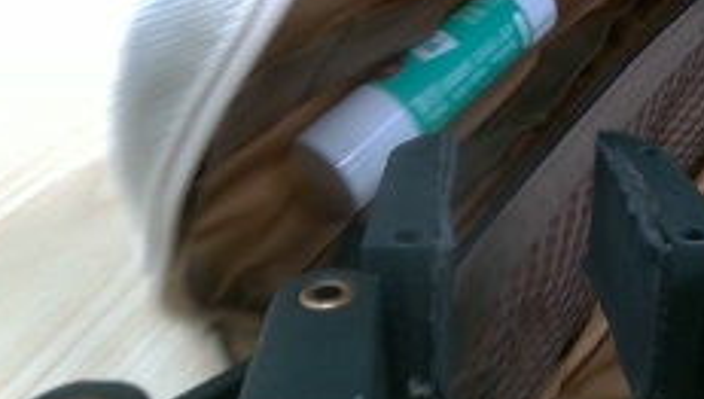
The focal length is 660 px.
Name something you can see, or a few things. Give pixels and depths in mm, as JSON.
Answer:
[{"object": "tube", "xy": [434, 86], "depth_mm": 187}]

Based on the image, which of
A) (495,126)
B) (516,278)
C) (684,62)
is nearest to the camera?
(516,278)

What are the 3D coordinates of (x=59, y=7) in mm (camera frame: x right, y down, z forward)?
(-100, -67, 242)

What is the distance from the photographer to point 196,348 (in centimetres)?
17.9

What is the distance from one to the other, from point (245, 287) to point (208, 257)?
0.039 ft

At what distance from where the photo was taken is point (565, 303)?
149 millimetres

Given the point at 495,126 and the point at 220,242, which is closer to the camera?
the point at 220,242

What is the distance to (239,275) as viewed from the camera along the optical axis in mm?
176

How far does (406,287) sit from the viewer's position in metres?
0.077

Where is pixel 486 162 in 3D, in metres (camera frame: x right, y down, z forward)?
(0.040, -0.011, 0.193)

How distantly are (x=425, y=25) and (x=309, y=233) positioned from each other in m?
0.073

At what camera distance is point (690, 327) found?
7.4 centimetres

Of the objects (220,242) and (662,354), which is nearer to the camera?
(662,354)

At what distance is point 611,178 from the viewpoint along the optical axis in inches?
3.57

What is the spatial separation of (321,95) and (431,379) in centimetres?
12.2

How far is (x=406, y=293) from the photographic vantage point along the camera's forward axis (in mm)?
77

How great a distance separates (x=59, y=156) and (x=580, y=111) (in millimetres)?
151

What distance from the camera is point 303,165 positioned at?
18.2 centimetres
